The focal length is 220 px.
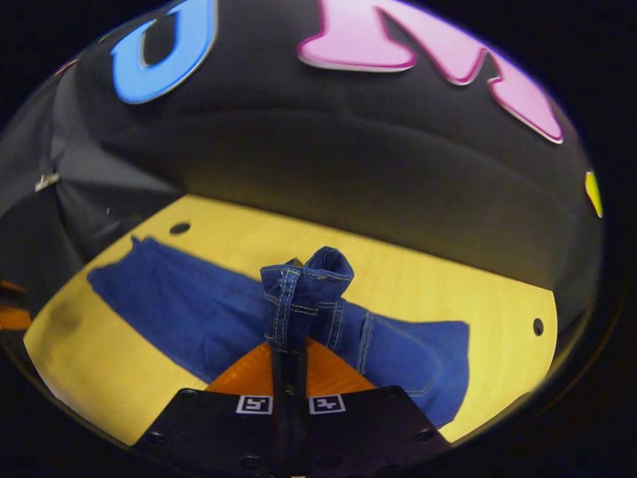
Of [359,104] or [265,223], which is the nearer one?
[359,104]

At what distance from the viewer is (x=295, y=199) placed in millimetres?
411

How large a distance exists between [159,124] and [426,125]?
503 mm

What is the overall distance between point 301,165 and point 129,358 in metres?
0.427

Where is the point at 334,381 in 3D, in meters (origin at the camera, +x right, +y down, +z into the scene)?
(0.012, 0.082, 0.086)

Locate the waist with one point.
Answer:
(305,285)

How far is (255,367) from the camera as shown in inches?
3.78

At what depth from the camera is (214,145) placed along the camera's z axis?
1.109ft

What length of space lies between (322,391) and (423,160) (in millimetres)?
309

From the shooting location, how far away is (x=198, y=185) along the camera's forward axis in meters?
0.472

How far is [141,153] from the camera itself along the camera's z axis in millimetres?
398

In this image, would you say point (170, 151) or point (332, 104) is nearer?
point (332, 104)

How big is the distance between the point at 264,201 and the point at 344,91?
1.027ft

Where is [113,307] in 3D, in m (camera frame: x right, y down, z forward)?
(-0.322, 0.127, 0.203)

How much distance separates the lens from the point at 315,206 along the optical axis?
410mm

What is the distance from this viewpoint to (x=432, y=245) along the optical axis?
385mm

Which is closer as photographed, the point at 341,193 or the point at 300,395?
the point at 300,395

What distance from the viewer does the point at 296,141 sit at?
0.963 feet
